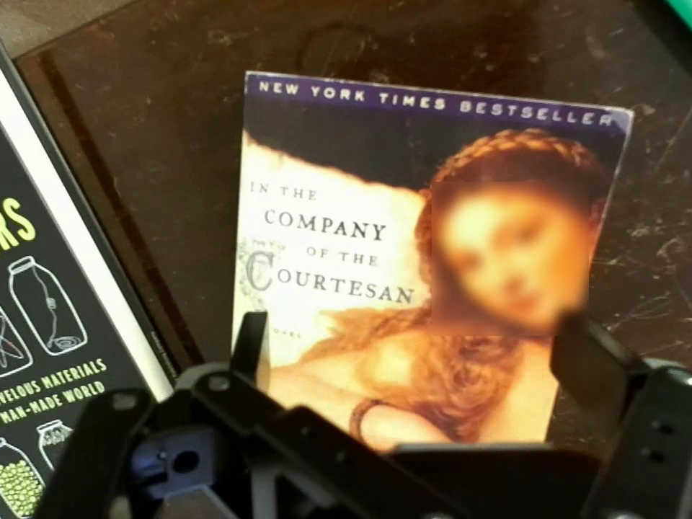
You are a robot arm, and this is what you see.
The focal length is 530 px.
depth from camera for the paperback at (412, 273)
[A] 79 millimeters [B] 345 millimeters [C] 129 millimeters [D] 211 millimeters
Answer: [D] 211 millimeters
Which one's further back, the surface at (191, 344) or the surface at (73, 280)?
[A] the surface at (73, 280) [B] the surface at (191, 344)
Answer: [B] the surface at (191, 344)
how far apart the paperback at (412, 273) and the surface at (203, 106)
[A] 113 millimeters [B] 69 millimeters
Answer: [A] 113 millimeters
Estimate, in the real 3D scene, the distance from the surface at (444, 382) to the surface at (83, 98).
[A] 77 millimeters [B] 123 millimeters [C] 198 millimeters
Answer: [C] 198 millimeters
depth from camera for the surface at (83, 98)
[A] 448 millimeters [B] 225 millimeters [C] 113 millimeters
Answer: [B] 225 millimeters
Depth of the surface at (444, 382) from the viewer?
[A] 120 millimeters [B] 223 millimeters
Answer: [B] 223 millimeters
